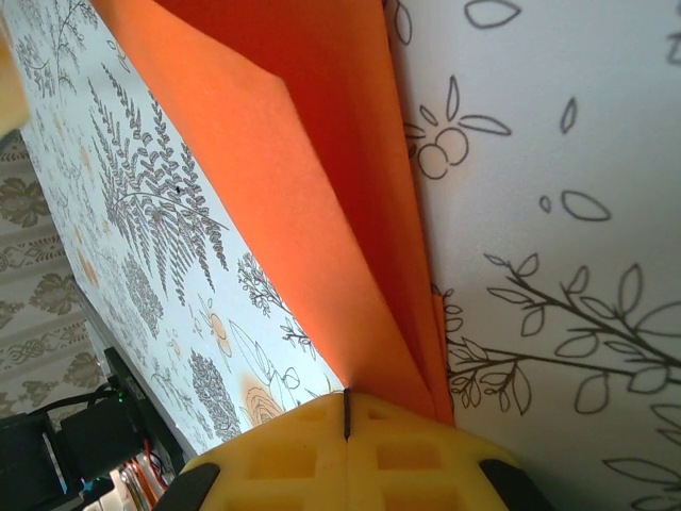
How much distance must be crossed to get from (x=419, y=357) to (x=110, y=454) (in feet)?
1.338

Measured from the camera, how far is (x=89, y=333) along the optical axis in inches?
24.48

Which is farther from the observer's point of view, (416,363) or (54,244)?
(54,244)

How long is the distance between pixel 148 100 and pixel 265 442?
11.3 centimetres

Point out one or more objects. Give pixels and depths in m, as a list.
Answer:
- paper (320, 171): 0.063 m

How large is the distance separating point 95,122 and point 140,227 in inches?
2.15

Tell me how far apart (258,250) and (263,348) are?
4.6cm

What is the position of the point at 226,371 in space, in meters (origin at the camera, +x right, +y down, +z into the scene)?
(-0.047, 0.046, 0.165)

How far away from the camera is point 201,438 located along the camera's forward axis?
9.83 inches

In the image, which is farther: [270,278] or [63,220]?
[63,220]

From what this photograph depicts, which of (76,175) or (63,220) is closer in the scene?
(76,175)

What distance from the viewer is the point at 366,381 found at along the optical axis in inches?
3.31

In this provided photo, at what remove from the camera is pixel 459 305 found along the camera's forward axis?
6.3 centimetres

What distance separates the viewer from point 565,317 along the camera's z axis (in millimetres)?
50

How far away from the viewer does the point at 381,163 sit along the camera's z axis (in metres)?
0.061

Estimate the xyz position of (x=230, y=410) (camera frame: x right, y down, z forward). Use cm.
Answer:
(-4.9, 6.7, 17.9)

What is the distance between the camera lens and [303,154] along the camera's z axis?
63 mm

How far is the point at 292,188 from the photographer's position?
6.9 cm
